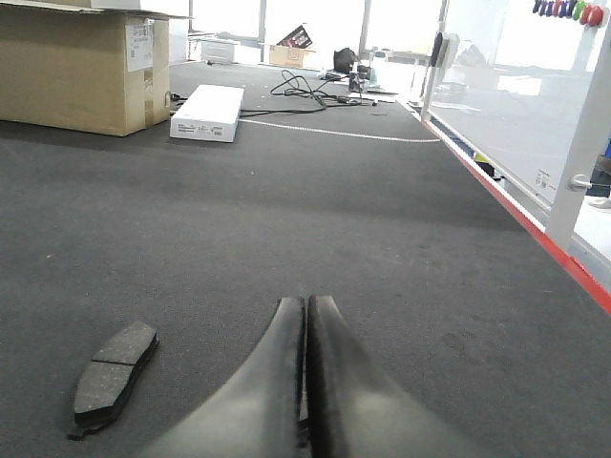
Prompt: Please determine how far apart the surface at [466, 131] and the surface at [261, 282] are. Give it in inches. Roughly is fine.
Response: 38 inches

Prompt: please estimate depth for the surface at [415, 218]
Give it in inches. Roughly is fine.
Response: 29 inches

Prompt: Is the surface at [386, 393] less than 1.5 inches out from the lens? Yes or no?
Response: no

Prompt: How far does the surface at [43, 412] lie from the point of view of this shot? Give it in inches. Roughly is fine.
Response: 13 inches

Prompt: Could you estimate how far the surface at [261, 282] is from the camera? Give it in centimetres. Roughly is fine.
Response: 50 centimetres

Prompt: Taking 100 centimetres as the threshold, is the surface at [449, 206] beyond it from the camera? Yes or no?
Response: no

